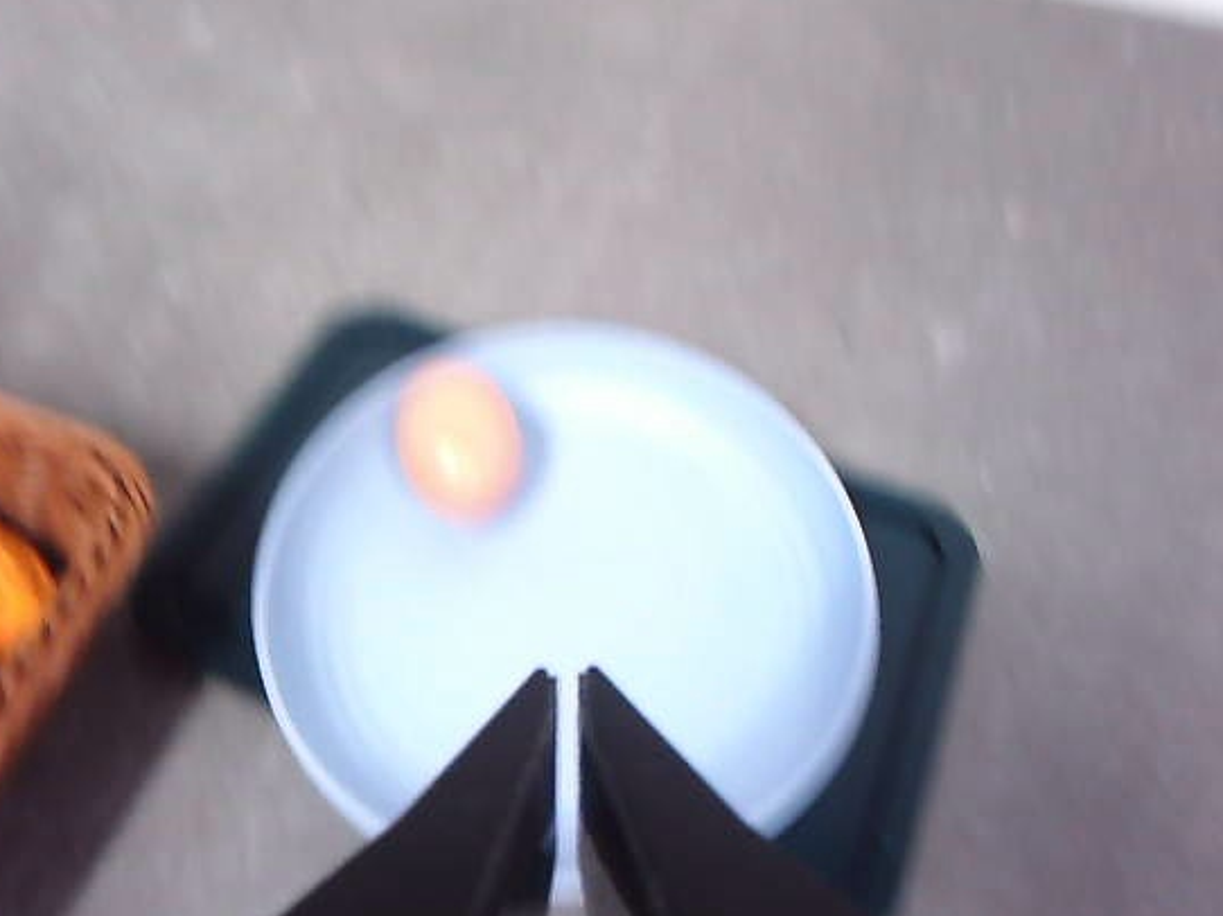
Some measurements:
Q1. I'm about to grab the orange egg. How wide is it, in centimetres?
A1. Just about 4.3 cm.

